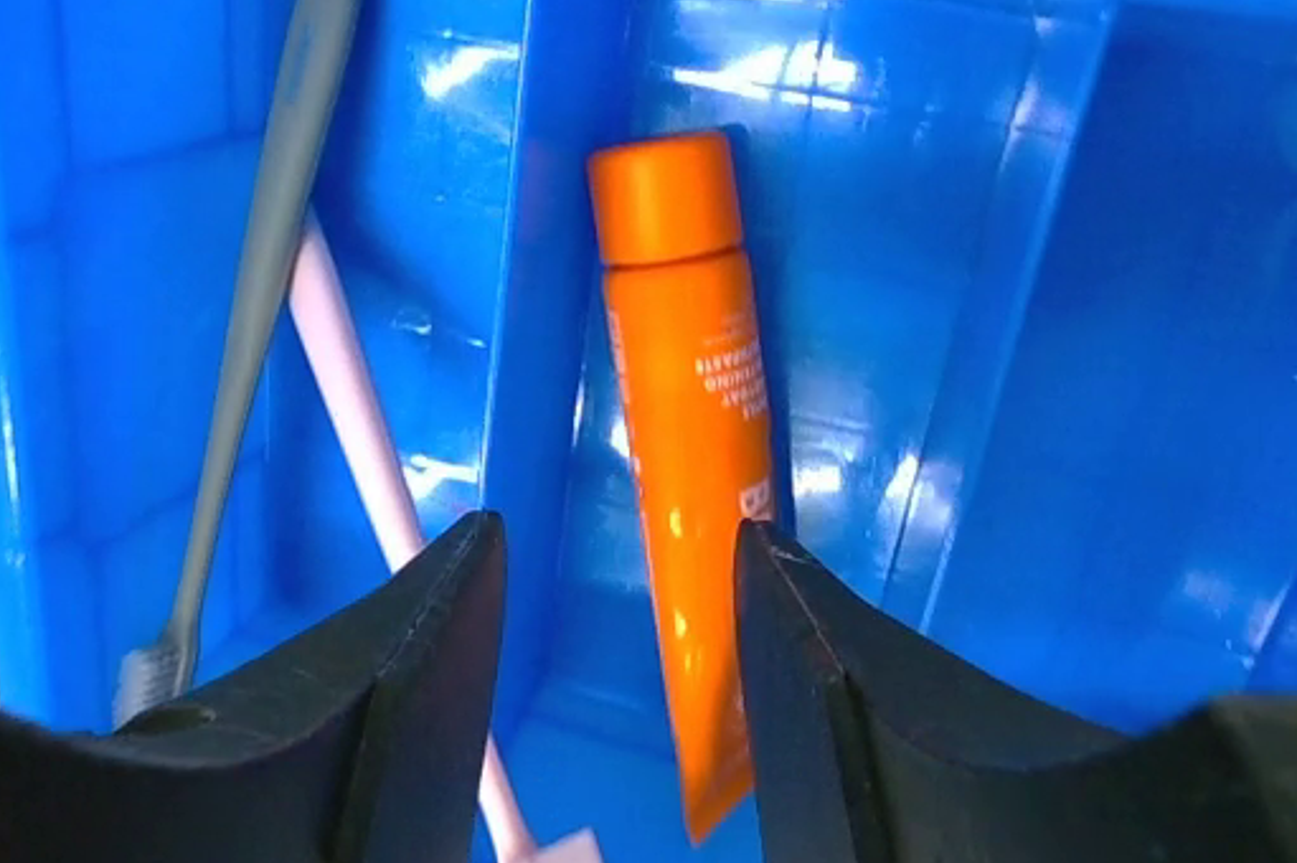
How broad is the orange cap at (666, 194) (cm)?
The physical width of the orange cap at (666, 194) comes out to 2.7 cm.
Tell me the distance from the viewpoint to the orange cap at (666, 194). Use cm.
Looking through the camera, the orange cap at (666, 194) is about 18.5 cm away.
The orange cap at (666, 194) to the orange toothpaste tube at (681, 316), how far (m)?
In the real scene, the orange cap at (666, 194) and the orange toothpaste tube at (681, 316) are separated by 0.023 m, point to point.
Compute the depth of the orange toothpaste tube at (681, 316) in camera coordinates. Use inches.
The orange toothpaste tube at (681, 316) sits 7.6 in from the camera.
